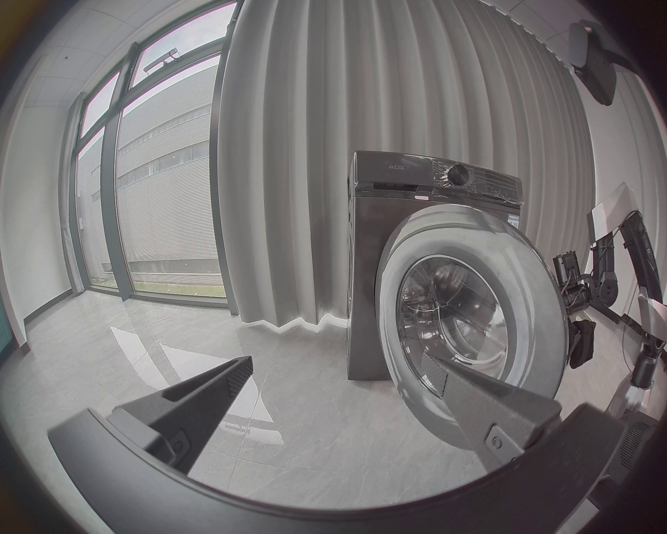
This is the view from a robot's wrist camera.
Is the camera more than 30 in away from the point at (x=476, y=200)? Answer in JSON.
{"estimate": false}
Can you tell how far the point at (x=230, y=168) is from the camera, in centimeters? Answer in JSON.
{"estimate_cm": 77.5}
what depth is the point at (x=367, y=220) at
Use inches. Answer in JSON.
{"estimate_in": 18.8}
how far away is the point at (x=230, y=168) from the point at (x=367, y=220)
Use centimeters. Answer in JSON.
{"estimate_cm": 78.5}
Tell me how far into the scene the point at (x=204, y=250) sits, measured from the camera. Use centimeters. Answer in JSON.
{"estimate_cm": 118.5}
